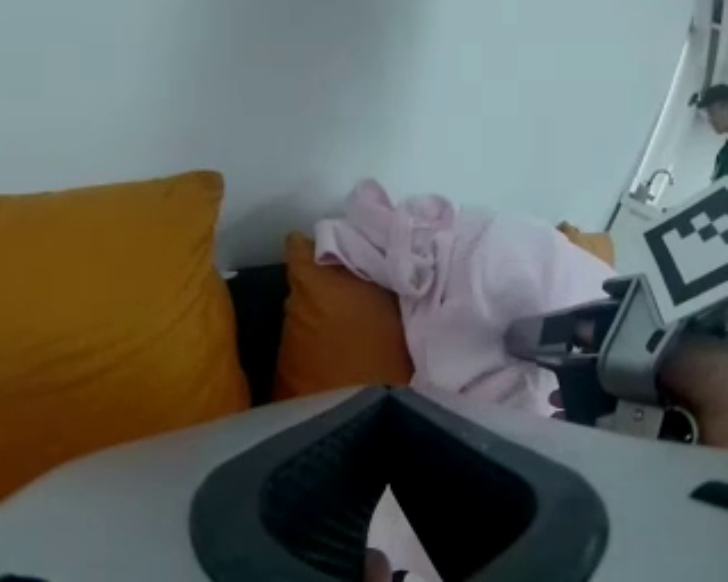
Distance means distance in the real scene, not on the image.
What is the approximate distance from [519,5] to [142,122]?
49.7 centimetres

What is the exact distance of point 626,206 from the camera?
1.565 m

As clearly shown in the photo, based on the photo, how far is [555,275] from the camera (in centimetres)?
29.0

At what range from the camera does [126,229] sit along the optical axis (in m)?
0.197

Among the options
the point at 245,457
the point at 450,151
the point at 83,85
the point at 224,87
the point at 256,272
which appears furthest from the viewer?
the point at 450,151

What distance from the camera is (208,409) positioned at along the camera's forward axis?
224 mm

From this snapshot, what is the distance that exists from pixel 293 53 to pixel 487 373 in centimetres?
30.1

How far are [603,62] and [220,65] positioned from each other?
90.7cm

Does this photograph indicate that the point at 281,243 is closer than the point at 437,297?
No

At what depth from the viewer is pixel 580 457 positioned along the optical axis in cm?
6.8

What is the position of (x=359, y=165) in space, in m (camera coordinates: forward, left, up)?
(0.359, 0.006, 0.137)

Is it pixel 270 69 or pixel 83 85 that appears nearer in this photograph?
pixel 83 85

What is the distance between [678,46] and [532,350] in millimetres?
2190

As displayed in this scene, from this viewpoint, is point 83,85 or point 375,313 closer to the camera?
point 83,85

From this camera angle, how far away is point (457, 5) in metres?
0.302

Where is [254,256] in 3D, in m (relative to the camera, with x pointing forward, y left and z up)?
(0.350, 0.114, 0.034)

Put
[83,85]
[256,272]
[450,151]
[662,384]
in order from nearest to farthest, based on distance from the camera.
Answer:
1. [662,384]
2. [83,85]
3. [256,272]
4. [450,151]

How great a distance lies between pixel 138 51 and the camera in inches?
6.82

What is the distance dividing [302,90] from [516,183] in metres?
0.530

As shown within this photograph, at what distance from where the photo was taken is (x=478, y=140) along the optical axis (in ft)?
1.539

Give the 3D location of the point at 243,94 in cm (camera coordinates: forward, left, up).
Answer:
(23.9, 9.9, 15.4)

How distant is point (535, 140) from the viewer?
59.1cm

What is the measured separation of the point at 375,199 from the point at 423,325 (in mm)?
132
